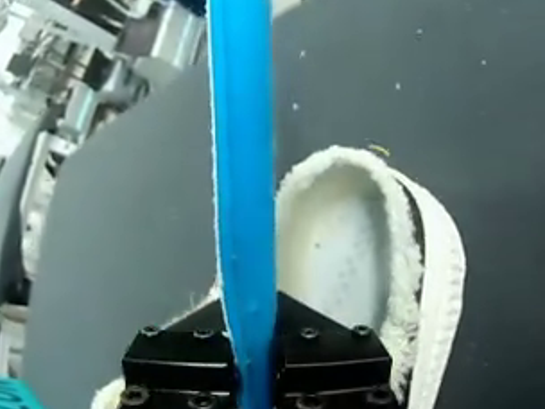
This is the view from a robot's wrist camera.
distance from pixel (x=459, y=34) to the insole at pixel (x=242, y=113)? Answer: 163mm
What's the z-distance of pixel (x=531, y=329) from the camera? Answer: 114mm
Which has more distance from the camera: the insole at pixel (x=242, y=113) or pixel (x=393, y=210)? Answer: Pixel (x=393, y=210)
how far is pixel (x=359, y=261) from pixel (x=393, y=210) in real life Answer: 24mm
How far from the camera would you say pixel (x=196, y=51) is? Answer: 1935mm
